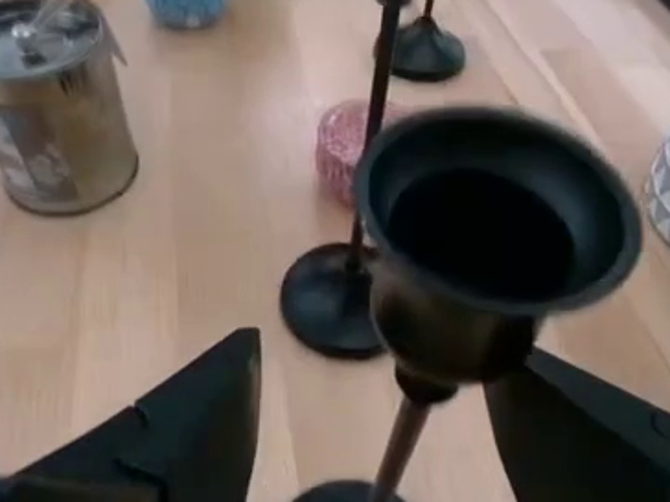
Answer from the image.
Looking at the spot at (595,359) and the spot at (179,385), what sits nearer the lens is the spot at (179,385).
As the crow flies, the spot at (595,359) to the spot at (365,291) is 119 mm.
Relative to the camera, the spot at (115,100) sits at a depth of 314 mm.
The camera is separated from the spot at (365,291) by 292 mm.
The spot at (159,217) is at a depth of 337 mm.
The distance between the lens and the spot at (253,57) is 442 mm.
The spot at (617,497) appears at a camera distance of 68 mm.
